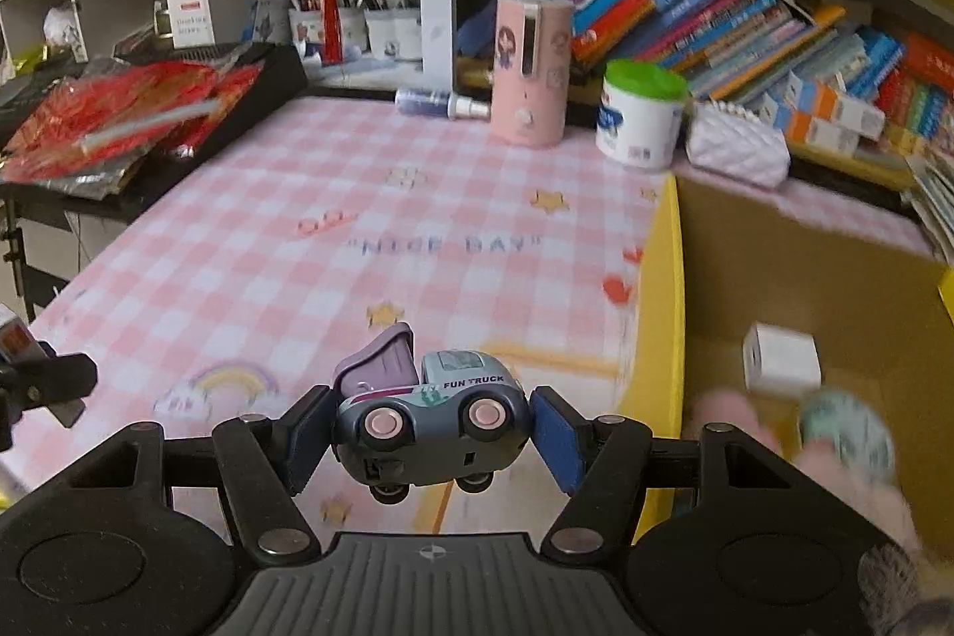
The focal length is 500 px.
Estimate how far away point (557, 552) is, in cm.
5.5
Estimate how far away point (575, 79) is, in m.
0.595
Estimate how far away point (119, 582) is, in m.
0.042
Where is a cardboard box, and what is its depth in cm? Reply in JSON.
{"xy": [808, 97], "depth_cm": 47.3}
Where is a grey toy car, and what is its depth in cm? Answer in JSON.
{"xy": [460, 423], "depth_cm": 12.4}
